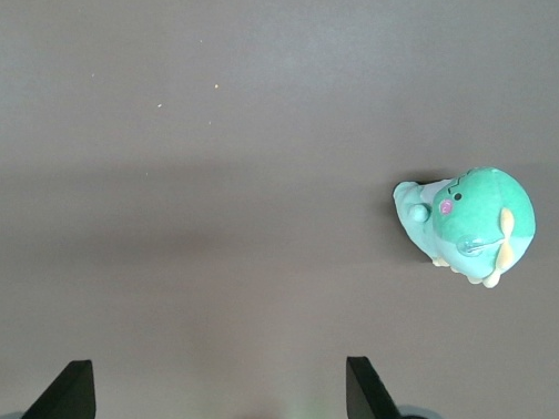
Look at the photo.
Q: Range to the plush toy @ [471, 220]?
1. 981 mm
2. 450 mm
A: 2
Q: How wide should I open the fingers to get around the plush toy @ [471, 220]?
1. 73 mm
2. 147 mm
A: 2
